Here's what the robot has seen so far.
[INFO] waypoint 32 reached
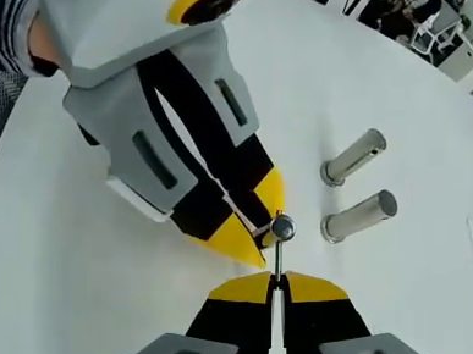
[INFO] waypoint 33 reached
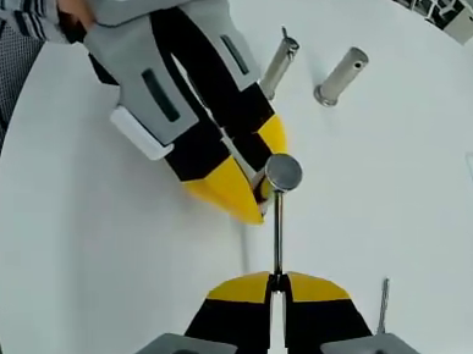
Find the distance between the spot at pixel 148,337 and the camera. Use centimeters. 13.4 centimetres.
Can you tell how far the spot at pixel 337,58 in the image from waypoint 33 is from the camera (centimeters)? 27.1 centimetres.
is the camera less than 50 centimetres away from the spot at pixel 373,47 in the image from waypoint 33 Yes.
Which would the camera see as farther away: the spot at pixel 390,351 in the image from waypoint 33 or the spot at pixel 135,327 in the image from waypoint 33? The spot at pixel 135,327 in the image from waypoint 33.
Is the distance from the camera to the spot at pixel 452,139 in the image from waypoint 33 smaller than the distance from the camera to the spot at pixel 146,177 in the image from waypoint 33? No.
